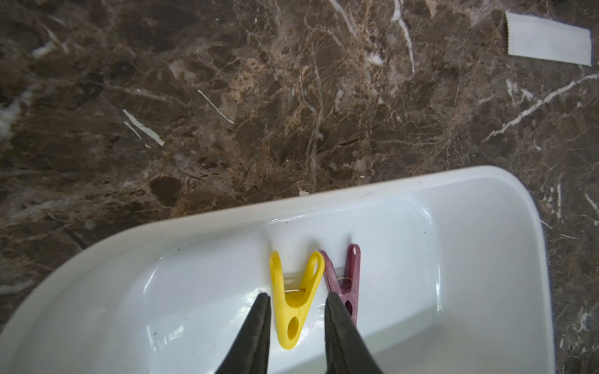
### Please check if the fingers are aligned to the yellow clothespin at 292,311 within 1.5 centimeters.
A. Yes B. No
B

### How deep is the purple clothespin at 348,278 relative to the fingertips, in the gripper's pointing direction?
A. 7.5 centimeters B. 4.3 centimeters
B

### What direction, left or right, puts the gripper in line with the purple clothespin at 348,278?
A. left B. right
B

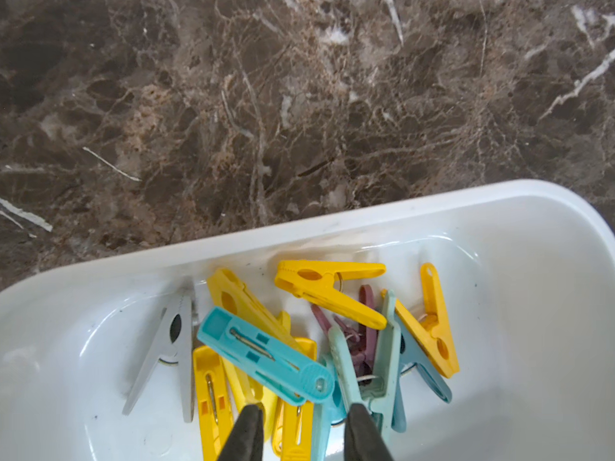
### How deep is the storage box at 550,401 relative to the fingertips, in the gripper's pointing direction?
A. 2.9 centimeters B. 5.3 centimeters
B

### What direction, left or right, puts the gripper in line with the storage box at 550,401?
A. right B. left
A

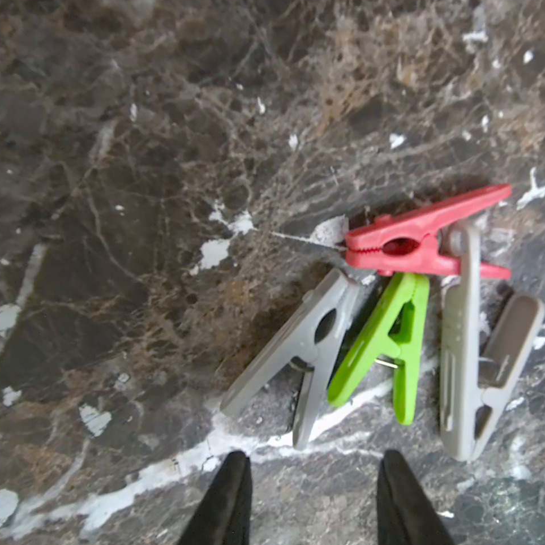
### How deep is the green clothespin at 393,347 relative to the fingertips, in the gripper's pointing direction?
A. 0.8 centimeters B. 1.7 centimeters C. 3.6 centimeters
C

### What direction, left or right, puts the gripper in line with the green clothespin at 393,347?
A. right B. left
A

